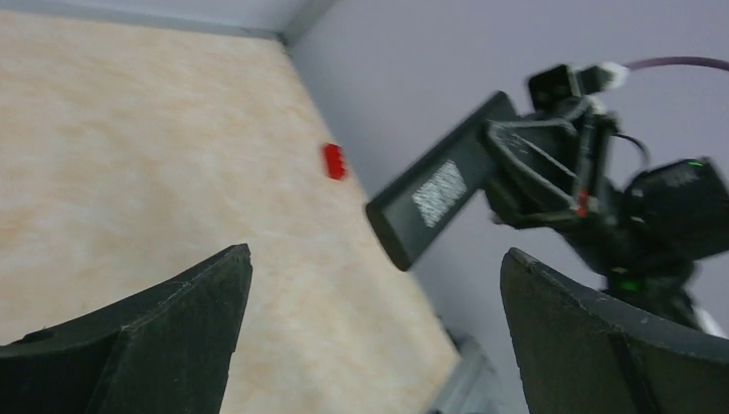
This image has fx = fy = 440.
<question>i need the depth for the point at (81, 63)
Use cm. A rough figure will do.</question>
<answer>52</answer>
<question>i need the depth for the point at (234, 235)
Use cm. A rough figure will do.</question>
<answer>58</answer>
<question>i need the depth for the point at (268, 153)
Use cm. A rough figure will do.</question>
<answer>69</answer>
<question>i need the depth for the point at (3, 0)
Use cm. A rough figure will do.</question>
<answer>50</answer>
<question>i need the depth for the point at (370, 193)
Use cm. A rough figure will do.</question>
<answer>91</answer>
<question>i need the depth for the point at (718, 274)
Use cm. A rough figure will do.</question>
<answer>63</answer>
